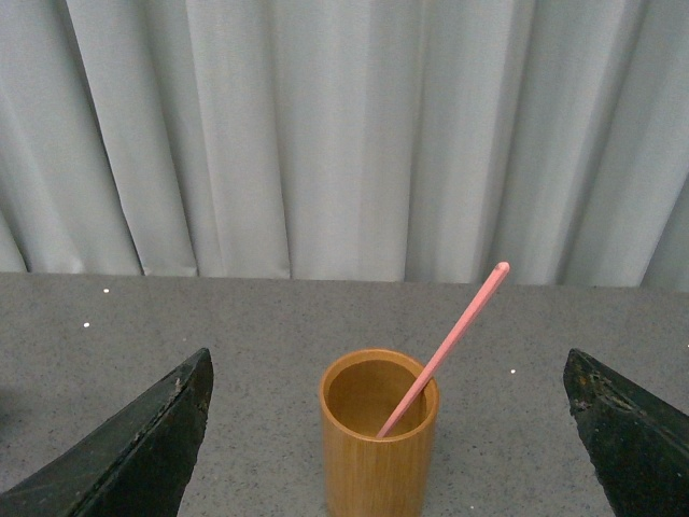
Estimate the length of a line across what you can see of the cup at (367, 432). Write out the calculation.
True size ≈ 7.2 cm
Edge pixels: (323, 432), (433, 432)
Size in the image = 433 - 323 = 110 px
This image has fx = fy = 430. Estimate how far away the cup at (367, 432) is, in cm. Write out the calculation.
Depth = focal length × true size / size in the image = 430 × 7.2 / 110 = 28.1 cm
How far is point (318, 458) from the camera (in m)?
0.389
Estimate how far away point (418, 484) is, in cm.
29.6
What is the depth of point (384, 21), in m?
0.464
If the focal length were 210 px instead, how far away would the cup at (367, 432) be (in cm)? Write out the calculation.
Depth = focal length × true size / size in the image = 210 × 7.2 / 110 = 13.7 cm
